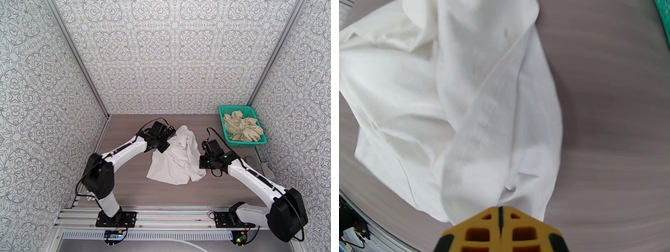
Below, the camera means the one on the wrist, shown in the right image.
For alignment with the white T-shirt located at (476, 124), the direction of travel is left.
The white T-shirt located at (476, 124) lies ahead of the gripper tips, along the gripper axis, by 9 cm.
